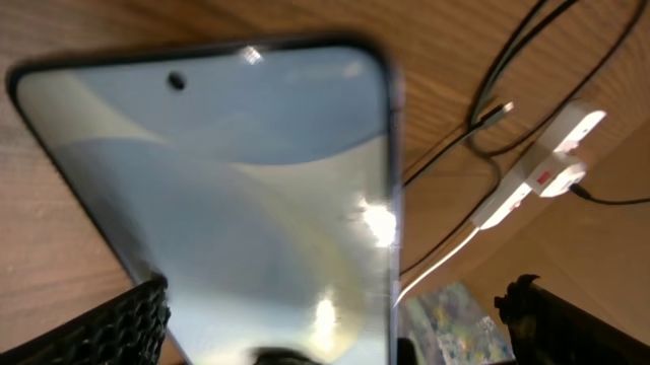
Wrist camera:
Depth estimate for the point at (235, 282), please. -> Around 83 millimeters.
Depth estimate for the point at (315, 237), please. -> Around 72 millimeters.
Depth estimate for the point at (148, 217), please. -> Around 76 millimeters.
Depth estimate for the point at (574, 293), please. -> Around 705 millimeters.
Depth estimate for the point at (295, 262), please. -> Around 77 millimeters.
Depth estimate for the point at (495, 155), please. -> Around 372 millimeters.
